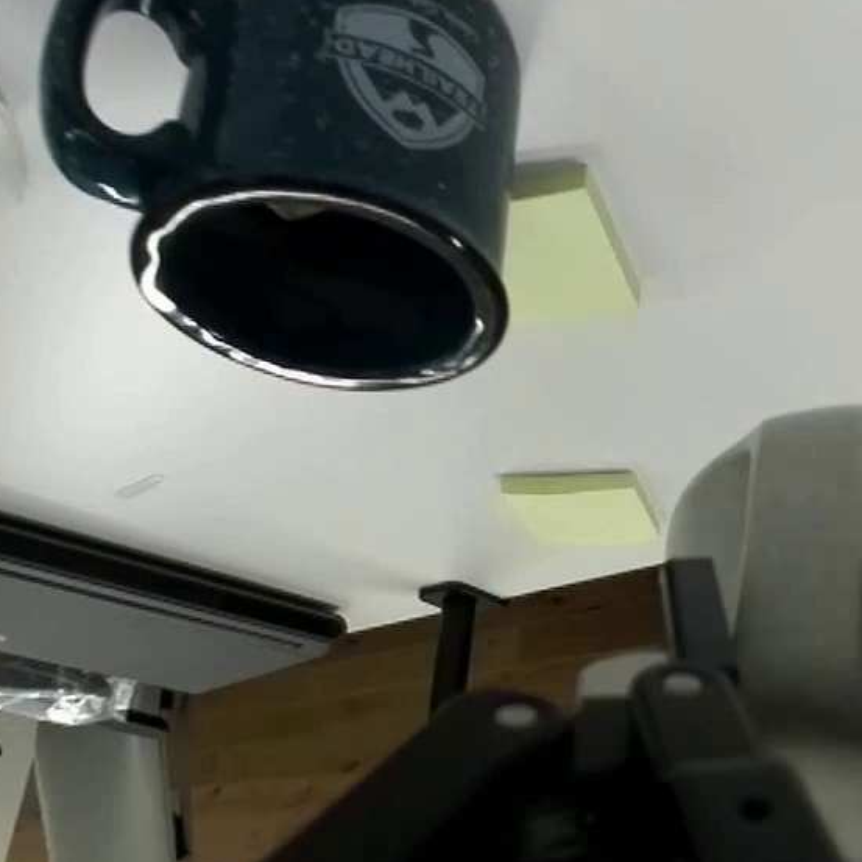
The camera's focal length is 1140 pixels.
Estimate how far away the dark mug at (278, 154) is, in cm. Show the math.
True size ≈ 11.9 cm
Edges: (47, 144), (512, 166)
Size in pixels = √((512 − 47)² + (166 − 144)²) = 466 px
Depth = focal length × true size ÷ size in pixels = 1140 × 11.9 ÷ 466 = 29.1 cm
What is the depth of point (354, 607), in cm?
88.3
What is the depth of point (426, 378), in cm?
35.2
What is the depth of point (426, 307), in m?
0.337
